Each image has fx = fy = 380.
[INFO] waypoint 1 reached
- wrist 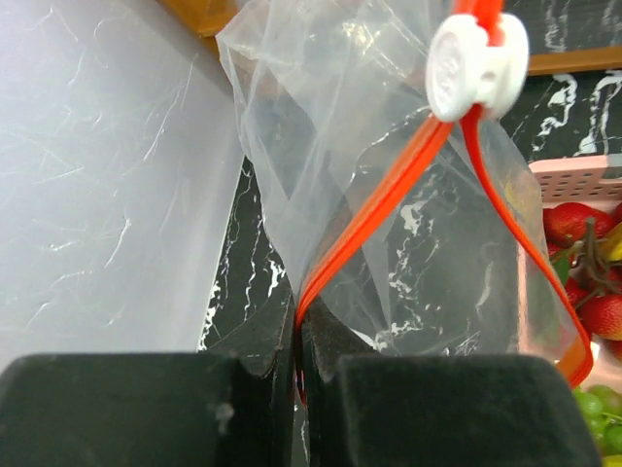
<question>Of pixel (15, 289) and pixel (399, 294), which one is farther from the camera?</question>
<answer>Pixel (399, 294).</answer>
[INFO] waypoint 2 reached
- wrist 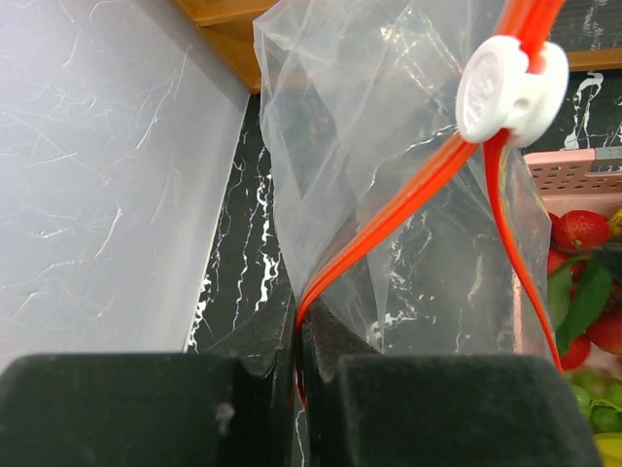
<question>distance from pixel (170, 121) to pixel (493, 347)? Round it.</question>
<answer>43 cm.</answer>
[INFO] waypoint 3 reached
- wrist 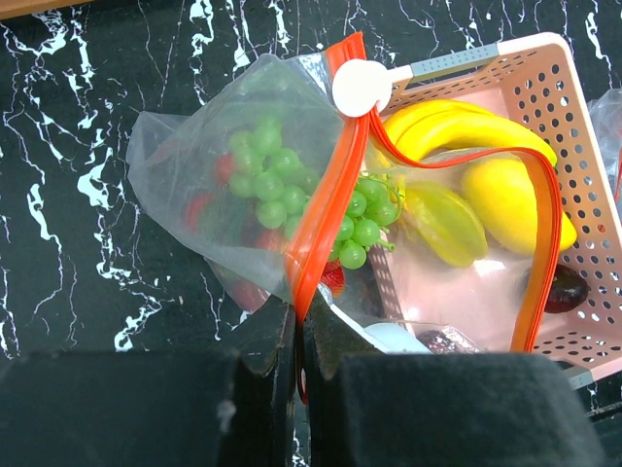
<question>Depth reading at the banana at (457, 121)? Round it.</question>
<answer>32 cm.</answer>
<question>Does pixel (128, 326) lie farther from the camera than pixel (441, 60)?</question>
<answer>Yes.</answer>
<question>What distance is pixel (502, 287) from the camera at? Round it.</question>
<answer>39 cm.</answer>
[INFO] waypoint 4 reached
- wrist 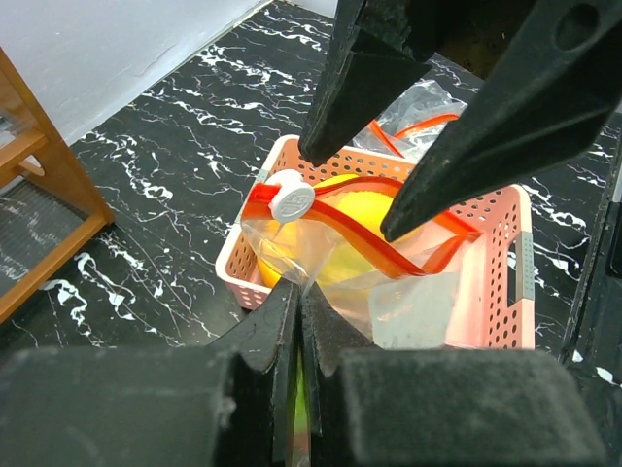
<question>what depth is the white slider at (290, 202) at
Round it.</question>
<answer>12 cm.</answer>
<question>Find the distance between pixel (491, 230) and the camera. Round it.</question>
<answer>47 cm.</answer>
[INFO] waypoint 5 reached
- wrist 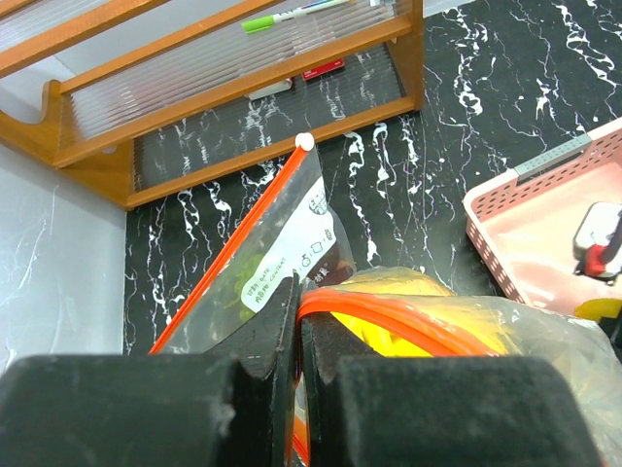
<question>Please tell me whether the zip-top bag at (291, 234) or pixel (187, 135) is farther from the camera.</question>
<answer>Pixel (187, 135).</answer>
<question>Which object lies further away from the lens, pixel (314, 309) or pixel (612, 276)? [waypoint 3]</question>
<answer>Pixel (612, 276).</answer>
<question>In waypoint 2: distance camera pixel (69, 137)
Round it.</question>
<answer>36 cm.</answer>
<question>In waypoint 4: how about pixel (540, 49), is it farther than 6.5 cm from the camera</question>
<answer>Yes.</answer>
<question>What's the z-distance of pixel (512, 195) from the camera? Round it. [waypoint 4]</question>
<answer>43 cm.</answer>
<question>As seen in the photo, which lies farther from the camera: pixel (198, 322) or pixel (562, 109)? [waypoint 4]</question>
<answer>Pixel (198, 322).</answer>
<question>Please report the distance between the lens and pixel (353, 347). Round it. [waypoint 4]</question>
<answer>8 cm.</answer>
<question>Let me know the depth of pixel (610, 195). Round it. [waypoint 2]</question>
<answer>38 cm.</answer>
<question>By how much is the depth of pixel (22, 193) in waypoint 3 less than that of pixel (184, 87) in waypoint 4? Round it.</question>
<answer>31 cm.</answer>
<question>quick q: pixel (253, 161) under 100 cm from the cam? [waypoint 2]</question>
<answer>Yes.</answer>
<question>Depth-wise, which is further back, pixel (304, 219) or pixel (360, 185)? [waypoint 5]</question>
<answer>Pixel (360, 185).</answer>
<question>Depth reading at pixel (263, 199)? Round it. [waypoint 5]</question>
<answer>33 cm.</answer>
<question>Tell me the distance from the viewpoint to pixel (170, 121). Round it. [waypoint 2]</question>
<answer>48 cm.</answer>
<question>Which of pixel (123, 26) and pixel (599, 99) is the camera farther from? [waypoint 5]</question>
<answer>Pixel (123, 26).</answer>
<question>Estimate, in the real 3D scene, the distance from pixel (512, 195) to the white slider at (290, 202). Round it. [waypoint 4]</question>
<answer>39 cm.</answer>
